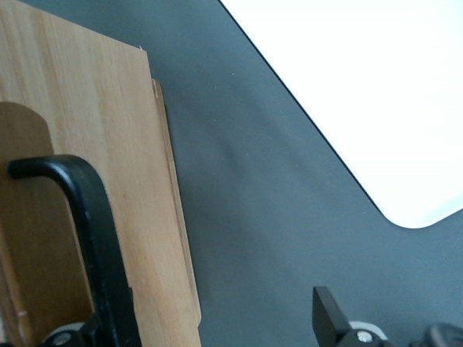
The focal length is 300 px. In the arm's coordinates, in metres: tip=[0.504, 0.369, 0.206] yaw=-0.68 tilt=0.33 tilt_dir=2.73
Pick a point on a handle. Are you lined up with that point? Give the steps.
Handle: at (103, 251)
Spot straight below the gripper: (291, 193)
Gap right in the picture ≈ -0.020 m
Gap up in the picture ≈ 0.043 m (as if seen from straight overhead; perspective puts the point's pixel below the landing spot)
Picture right, in the arm's axes = (cos(yaw), sin(yaw)) = (cos(-0.68), sin(-0.68)) = (0.778, -0.629)
Picture up, in the arm's axes = (-sin(yaw), cos(yaw)) = (0.629, 0.778)
Move = gap right × picture right + gap up × picture up = -0.020 × (0.778, -0.629) + 0.043 × (0.629, 0.778) = (0.011, 0.046) m
Goal = tip + move = (0.504, 0.369) + (0.011, 0.046) = (0.515, 0.415) m
Length of the move = √(0.011² + 0.046²) = 0.047 m
Lined up (within 0.02 m)? 0.047 ≥ 0.02, so no
